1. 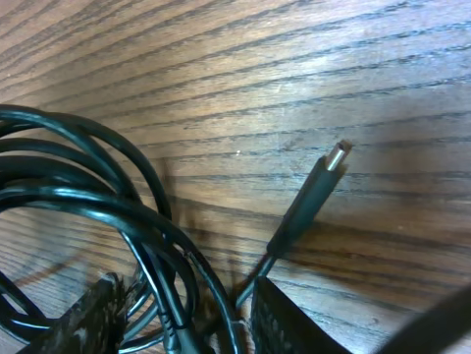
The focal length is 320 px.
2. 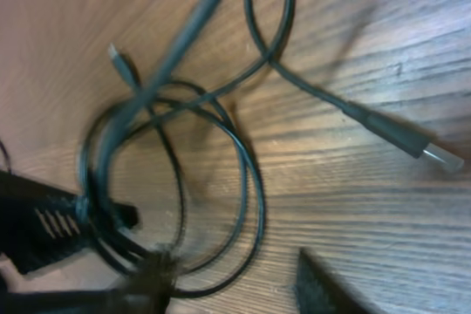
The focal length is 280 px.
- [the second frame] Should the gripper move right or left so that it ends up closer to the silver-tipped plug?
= right
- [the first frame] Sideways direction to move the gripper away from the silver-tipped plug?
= left
